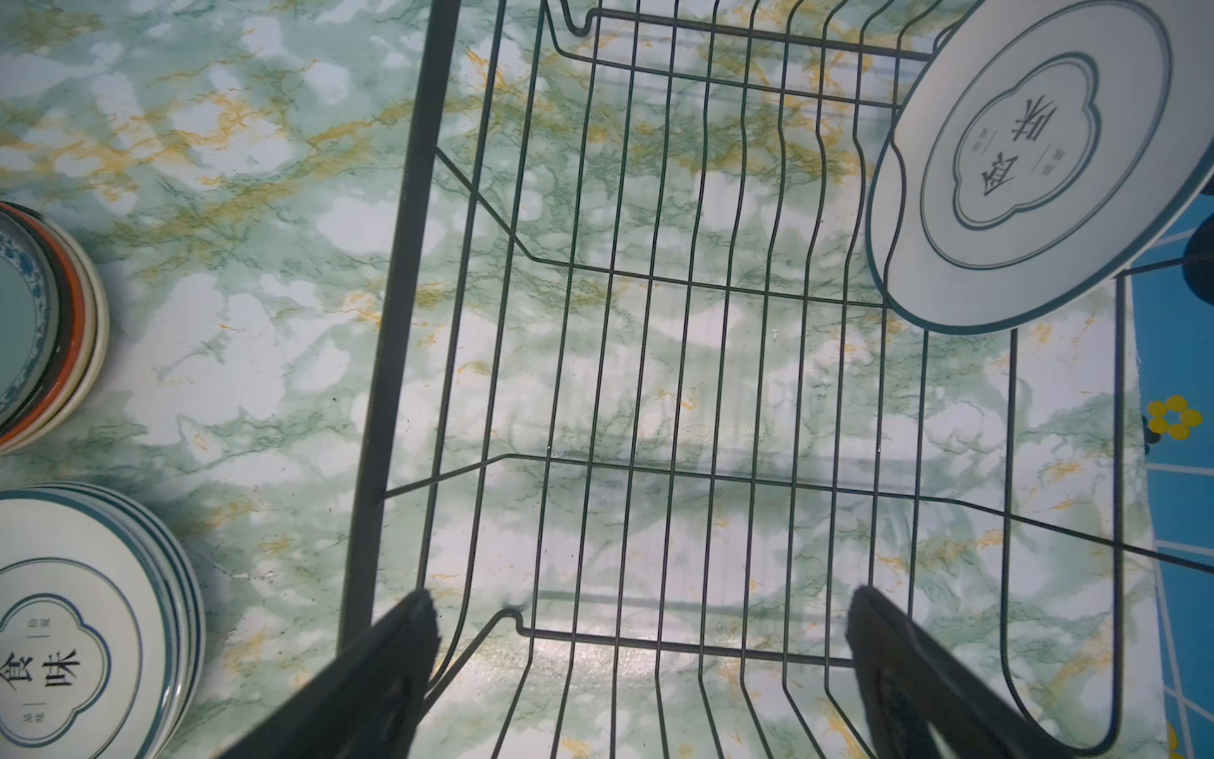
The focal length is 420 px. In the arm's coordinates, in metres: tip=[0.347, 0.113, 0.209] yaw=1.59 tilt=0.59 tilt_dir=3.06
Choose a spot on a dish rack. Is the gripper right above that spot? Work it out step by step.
Dish rack: at (647, 507)
Where the gripper would land: (613, 490)
Error right in the picture ≈ 0.023 m
Error up in the picture ≈ -0.010 m
Picture right, in the arm's axes = (cos(yaw), sin(yaw)) = (cos(1.59), sin(1.59)) = (-0.019, 1.000)
Picture up, in the arm's axes = (-sin(yaw), cos(yaw)) = (-1.000, -0.019)
Move = error right · picture right + error up · picture up = 0.023 · (-0.019, 1.000) + (-0.010) · (-1.000, -0.019) = (0.010, 0.023) m
Goal = tip + move = (0.347, 0.113) + (0.010, 0.023) = (0.357, 0.136) m
Distance to move = √(0.010² + 0.023²) = 0.025 m
Lined up (within 0.02 m)? 0.025 ≥ 0.02, so no
